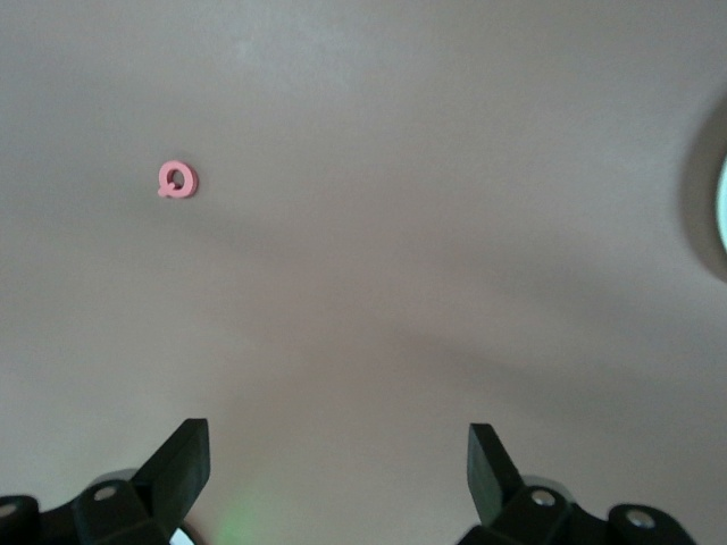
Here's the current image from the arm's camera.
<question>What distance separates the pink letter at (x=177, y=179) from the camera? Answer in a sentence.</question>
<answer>The pink letter at (x=177, y=179) is at a depth of 39.7 cm.</answer>
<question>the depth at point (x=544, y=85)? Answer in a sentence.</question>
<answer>Point (x=544, y=85) is at a depth of 33.9 cm.</answer>
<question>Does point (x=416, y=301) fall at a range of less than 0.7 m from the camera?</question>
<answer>yes</answer>
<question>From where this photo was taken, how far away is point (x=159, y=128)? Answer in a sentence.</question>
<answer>From where the picture was taken, point (x=159, y=128) is about 38.6 cm away.</answer>
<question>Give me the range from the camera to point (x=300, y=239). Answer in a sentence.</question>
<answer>In camera coordinates, point (x=300, y=239) has a depth of 39.9 cm.</answer>
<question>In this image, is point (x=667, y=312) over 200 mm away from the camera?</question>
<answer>yes</answer>
